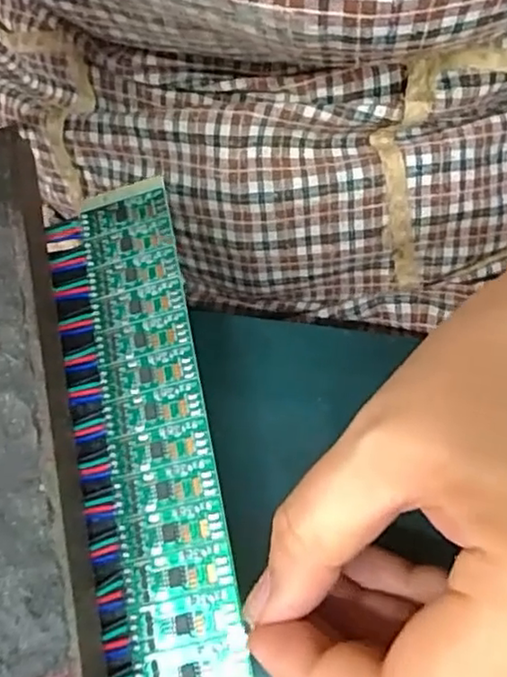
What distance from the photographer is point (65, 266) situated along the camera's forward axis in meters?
0.22

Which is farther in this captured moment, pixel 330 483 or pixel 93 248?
pixel 93 248

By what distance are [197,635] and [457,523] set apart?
86 millimetres

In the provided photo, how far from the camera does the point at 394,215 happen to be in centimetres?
24.9

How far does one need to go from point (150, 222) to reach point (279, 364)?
6.7cm

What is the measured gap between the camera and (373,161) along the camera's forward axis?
0.24 metres

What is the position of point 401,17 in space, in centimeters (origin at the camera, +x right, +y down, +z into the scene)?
(3.7, -8.0, 15.2)

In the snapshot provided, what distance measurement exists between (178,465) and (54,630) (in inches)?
2.08

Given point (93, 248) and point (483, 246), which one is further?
point (483, 246)

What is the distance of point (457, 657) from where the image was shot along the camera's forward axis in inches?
4.53

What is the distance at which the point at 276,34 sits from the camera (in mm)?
166

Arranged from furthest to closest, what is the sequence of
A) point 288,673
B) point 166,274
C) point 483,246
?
point 483,246
point 166,274
point 288,673

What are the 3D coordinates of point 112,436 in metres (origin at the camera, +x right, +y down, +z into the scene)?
(-0.044, 0.030, 0.200)

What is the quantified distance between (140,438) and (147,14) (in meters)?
0.13

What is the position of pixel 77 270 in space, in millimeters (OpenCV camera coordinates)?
(-61, -24, 220)

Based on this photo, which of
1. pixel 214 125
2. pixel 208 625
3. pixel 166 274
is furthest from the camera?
pixel 214 125

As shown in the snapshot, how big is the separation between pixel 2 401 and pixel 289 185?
13.1 centimetres

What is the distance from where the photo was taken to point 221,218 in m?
0.26

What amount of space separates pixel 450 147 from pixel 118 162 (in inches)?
5.35

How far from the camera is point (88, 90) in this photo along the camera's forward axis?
0.866 feet

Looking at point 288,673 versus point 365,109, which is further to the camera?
point 365,109

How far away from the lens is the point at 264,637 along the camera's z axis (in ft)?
0.50

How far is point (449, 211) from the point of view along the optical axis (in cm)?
25.0
